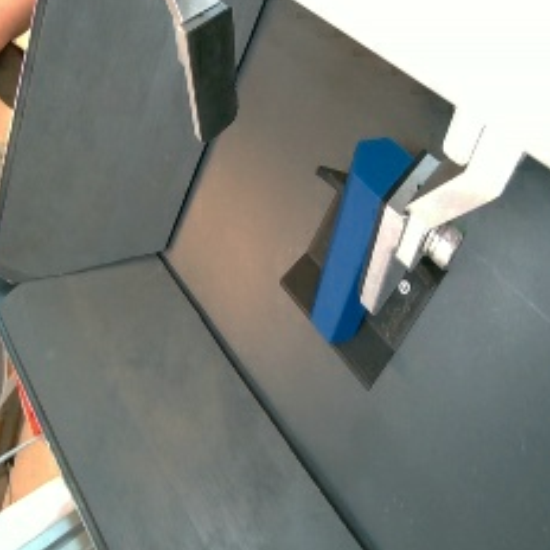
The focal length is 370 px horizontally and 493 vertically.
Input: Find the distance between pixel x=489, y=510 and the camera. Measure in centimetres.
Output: 33.8
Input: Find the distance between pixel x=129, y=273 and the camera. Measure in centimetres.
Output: 51.4
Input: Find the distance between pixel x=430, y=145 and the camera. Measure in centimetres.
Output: 33.9
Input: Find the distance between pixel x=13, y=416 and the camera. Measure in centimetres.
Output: 210.1
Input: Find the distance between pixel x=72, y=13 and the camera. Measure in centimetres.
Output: 39.1
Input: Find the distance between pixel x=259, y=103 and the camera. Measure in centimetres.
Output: 42.5
